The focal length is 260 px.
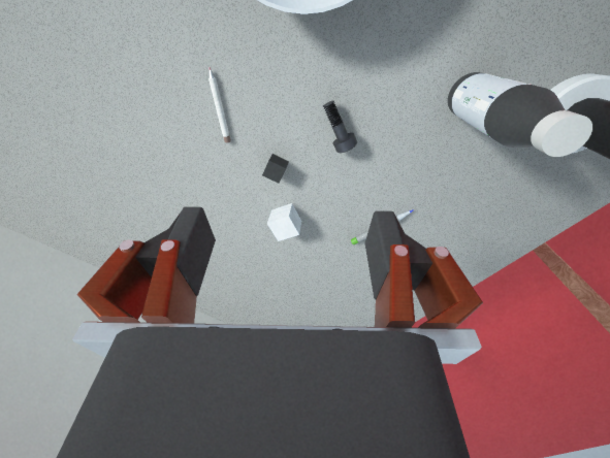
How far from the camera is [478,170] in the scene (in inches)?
14.27

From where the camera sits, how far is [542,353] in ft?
6.79

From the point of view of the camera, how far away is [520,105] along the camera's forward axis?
0.20m

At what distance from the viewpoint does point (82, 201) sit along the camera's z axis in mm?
466

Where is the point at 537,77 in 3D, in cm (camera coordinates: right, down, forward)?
(27.0, -17.6, 28.8)

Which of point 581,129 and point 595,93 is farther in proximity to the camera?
point 595,93

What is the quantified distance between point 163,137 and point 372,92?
0.30 m

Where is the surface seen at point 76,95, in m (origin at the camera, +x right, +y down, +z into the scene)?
(-0.312, -0.185, 0.353)

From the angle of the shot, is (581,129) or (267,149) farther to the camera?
(267,149)

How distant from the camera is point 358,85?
0.31m

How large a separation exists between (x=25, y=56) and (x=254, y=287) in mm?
486

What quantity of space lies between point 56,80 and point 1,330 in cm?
39.8

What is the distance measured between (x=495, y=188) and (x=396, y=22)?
0.27m

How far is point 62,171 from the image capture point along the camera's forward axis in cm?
43.1

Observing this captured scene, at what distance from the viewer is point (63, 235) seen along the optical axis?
20.56 inches

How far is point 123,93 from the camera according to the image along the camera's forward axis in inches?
13.57
